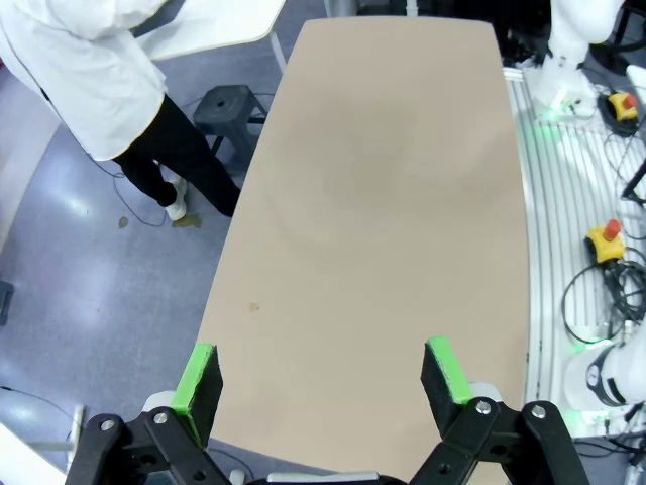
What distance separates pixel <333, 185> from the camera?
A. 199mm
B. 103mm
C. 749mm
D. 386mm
C
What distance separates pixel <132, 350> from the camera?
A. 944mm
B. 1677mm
B
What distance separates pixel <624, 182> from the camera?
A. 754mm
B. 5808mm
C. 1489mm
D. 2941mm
A
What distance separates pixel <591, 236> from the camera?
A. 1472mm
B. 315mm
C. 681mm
C
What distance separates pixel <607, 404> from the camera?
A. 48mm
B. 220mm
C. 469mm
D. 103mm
C
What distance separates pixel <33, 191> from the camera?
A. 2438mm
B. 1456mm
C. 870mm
A
